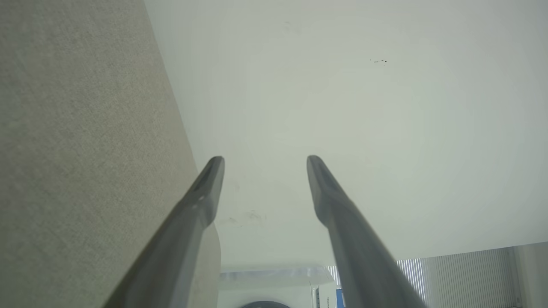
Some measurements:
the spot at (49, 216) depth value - 6 inches.
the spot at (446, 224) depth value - 40 inches.
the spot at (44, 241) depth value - 6 inches.
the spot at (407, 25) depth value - 21 inches.
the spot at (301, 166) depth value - 30 inches.
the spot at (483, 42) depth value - 22 inches.
